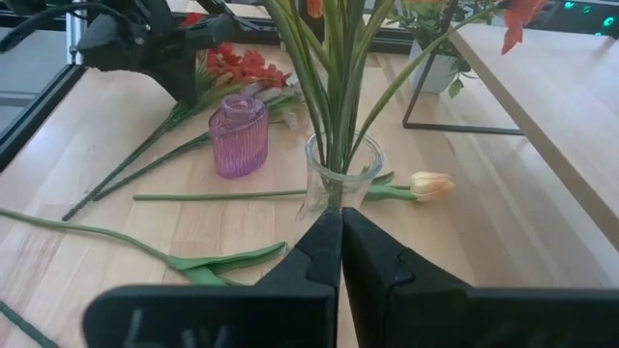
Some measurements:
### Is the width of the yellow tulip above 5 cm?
Nope

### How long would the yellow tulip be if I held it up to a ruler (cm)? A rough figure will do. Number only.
5

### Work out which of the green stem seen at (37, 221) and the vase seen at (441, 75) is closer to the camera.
green stem

